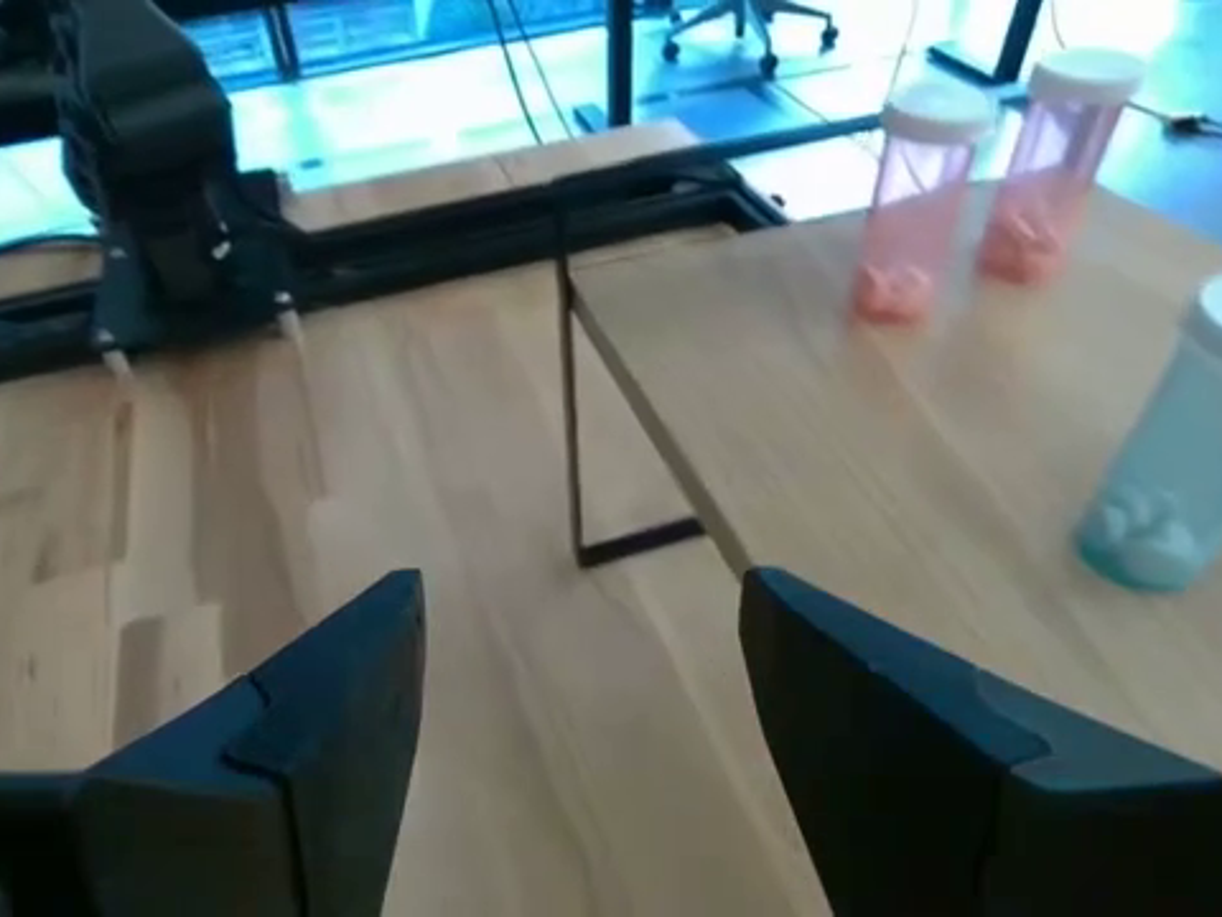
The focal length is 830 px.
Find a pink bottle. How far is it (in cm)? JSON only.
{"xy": [1088, 77], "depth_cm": 21.2}
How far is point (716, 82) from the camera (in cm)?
294.8
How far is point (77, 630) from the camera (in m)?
0.367
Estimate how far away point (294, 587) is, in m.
0.377
